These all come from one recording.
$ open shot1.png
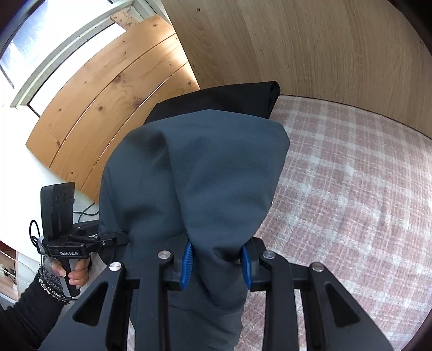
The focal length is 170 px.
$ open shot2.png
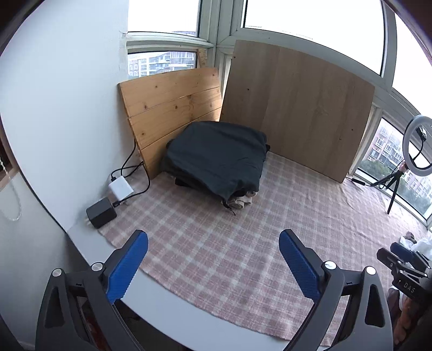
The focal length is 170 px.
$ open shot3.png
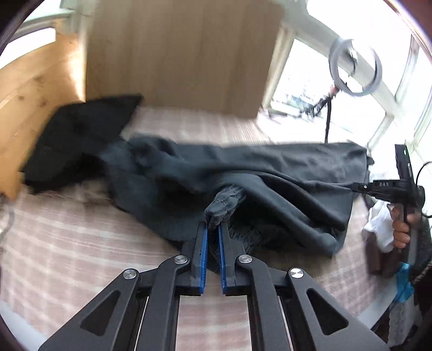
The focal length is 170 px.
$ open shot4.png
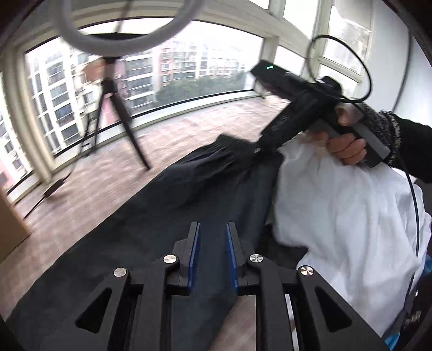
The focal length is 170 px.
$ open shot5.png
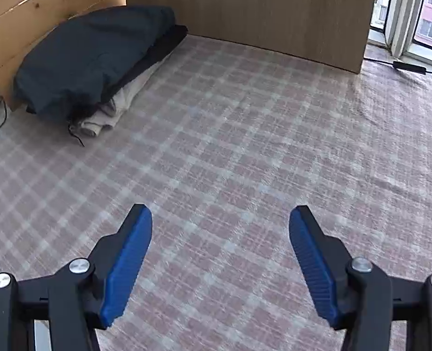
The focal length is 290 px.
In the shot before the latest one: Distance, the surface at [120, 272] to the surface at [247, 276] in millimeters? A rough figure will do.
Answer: 62 mm
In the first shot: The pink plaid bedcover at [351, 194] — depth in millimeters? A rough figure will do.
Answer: 136 mm
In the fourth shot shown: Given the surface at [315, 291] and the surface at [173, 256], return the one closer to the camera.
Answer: the surface at [315, 291]
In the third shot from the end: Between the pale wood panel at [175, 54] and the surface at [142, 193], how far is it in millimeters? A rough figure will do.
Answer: 380 mm
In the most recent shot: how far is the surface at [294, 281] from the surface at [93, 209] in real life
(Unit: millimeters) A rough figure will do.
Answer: 239 mm
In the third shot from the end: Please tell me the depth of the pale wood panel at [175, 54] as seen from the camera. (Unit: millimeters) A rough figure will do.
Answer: 334 mm
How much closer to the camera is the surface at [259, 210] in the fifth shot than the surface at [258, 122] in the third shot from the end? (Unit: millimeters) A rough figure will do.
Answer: 155 mm
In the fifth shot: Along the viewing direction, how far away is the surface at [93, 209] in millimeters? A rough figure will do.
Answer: 321 mm
